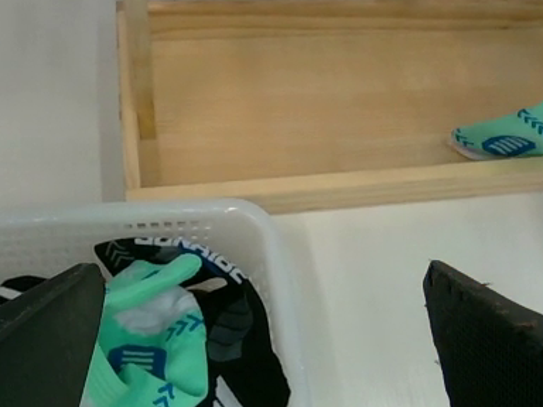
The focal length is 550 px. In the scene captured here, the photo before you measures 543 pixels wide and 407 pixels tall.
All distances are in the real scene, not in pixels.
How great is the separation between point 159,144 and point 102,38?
0.508ft

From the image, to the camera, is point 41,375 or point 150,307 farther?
point 150,307

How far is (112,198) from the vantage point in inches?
20.95

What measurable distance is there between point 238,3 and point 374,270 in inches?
12.37

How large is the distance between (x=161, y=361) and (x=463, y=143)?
37.3 centimetres

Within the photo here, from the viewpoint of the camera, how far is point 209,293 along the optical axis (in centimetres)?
43.9

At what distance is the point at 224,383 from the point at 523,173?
363 millimetres

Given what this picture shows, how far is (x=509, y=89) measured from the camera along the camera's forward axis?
0.651m

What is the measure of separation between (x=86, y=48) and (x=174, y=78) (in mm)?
106

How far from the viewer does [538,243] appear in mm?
573

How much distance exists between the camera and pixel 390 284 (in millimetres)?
533

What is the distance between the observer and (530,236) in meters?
0.576

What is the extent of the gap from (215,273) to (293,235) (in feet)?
0.459

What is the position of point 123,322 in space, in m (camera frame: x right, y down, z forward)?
(-0.115, 0.093, 0.424)

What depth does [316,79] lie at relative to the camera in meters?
0.619

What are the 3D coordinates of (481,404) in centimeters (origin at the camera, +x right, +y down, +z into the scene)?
(4.2, 4.0, 11.1)

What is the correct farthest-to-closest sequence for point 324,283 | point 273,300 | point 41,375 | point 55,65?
point 55,65 → point 324,283 → point 273,300 → point 41,375

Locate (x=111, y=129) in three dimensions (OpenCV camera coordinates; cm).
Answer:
(-16.6, -7.6, 56.4)

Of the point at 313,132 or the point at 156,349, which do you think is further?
the point at 313,132

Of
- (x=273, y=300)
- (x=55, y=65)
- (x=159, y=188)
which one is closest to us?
(x=273, y=300)

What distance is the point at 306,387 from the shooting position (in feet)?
1.257

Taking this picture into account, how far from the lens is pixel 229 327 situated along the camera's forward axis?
40.8 cm

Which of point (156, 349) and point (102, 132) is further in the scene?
point (102, 132)
